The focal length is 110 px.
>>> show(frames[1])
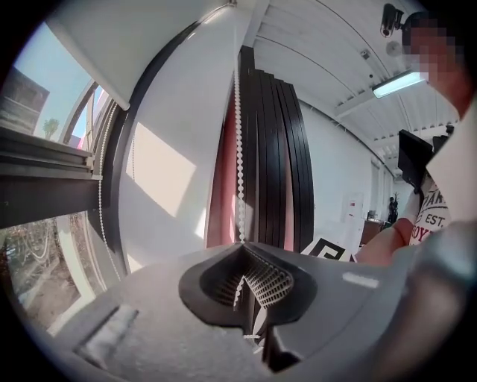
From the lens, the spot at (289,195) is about 488 millimetres away.
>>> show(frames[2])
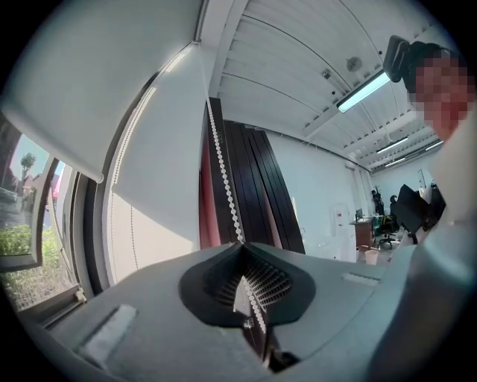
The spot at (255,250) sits 90 millimetres from the camera.
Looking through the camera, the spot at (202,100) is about 334 millimetres away.
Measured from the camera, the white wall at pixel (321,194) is 1909 millimetres away.
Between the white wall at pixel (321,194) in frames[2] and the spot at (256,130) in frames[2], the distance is 2047 millimetres.
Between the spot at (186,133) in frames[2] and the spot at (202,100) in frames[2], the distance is 172 millimetres.
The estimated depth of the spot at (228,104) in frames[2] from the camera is 1482 millimetres.
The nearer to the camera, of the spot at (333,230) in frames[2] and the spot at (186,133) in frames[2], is the spot at (186,133) in frames[2].
